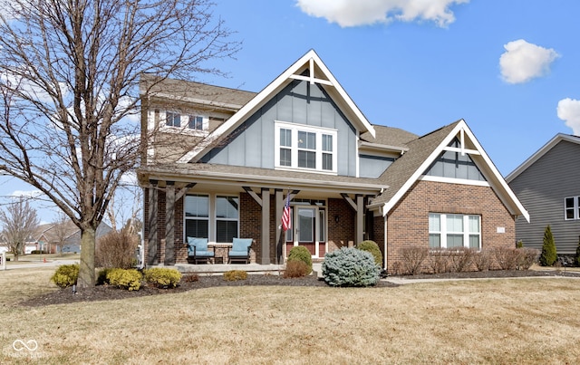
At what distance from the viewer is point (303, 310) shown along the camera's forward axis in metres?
9.06

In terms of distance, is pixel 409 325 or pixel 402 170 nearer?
pixel 409 325

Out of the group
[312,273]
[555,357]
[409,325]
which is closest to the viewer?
[555,357]

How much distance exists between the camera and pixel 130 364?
5.90m

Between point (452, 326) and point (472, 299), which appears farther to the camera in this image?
point (472, 299)

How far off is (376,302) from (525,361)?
3690 mm

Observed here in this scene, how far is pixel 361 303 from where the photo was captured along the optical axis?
9.84 meters

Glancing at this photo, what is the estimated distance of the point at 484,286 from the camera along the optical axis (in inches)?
514

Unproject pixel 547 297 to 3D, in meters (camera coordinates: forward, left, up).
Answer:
(11.66, -6.78, -3.02)

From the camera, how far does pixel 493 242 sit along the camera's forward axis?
61.7ft

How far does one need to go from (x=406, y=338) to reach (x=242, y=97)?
47.0ft

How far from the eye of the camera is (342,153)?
1875cm

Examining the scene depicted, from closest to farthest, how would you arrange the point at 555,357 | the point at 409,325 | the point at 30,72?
the point at 555,357 < the point at 409,325 < the point at 30,72

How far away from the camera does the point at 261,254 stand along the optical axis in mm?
15453

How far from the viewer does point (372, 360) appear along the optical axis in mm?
6305

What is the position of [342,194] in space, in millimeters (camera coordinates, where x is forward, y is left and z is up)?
(17406, -2044, -462)

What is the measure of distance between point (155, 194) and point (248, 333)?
8577 millimetres

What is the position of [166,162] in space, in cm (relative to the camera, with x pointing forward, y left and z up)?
(1380, 385, 62)

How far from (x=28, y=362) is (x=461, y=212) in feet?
53.3

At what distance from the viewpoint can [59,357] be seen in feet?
20.1

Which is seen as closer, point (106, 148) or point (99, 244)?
point (106, 148)

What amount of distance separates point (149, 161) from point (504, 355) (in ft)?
34.3

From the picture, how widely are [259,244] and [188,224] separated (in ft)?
9.25
